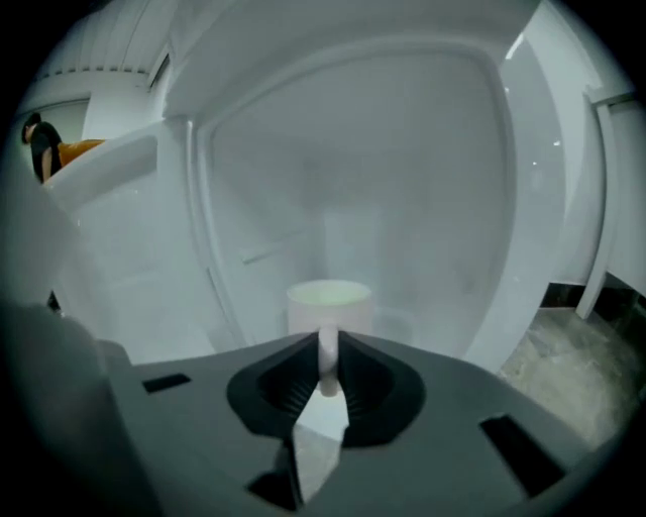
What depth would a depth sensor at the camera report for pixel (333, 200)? ~23.8 cm
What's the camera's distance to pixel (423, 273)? ~20.7 cm
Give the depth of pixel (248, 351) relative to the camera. ~7.0 cm
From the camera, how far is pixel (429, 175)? ~16.6 cm
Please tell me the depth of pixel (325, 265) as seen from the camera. ~28.0 cm
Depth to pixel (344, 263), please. ~26.2 cm
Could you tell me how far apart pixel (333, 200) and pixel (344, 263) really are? ~10.7 cm
